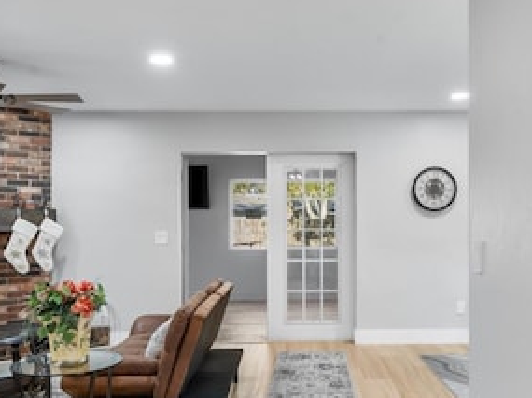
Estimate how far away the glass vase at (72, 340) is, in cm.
284.6
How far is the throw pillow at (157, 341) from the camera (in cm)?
367.0
